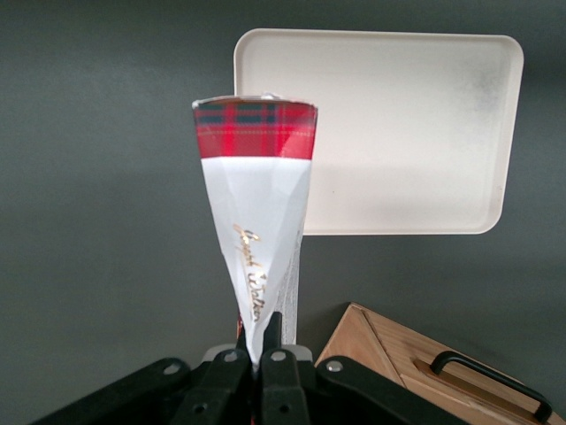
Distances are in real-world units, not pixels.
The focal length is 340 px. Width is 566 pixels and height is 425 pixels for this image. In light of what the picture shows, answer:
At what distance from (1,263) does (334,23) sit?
22.08 inches

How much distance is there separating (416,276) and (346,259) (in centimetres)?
11.0

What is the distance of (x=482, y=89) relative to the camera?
0.453m

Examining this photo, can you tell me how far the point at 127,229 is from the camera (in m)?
0.480

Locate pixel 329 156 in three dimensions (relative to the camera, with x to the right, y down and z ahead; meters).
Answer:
(0.059, -0.082, 0.466)

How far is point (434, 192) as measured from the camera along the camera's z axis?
0.482 meters

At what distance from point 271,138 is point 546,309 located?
0.607 meters

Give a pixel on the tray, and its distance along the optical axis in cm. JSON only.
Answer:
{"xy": [389, 133], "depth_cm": 46.2}

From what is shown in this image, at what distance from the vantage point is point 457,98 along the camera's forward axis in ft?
1.491

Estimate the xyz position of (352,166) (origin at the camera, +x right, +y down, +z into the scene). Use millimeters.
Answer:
(91, -70, 470)

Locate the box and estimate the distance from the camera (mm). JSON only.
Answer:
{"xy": [256, 204], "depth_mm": 122}

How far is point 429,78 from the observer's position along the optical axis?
0.447m

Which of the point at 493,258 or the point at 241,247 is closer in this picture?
the point at 241,247

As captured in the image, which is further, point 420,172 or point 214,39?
point 420,172

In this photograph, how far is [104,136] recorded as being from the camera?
45.1cm

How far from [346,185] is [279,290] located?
36.6cm

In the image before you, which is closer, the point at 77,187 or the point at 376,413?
the point at 376,413

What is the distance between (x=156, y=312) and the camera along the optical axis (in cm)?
50.9

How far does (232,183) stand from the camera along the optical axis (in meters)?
0.122
